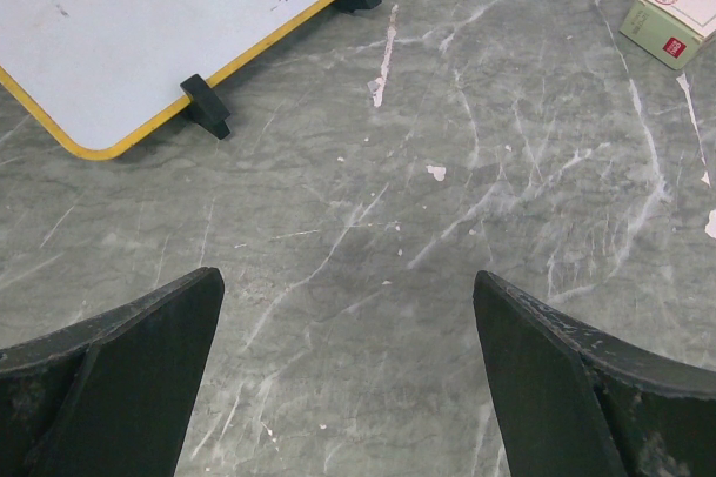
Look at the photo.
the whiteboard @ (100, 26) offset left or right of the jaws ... Left by 0.156 m.
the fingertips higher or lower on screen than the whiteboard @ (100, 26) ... Lower.
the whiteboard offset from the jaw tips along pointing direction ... 0.174 m.
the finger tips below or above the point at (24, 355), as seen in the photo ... Above.
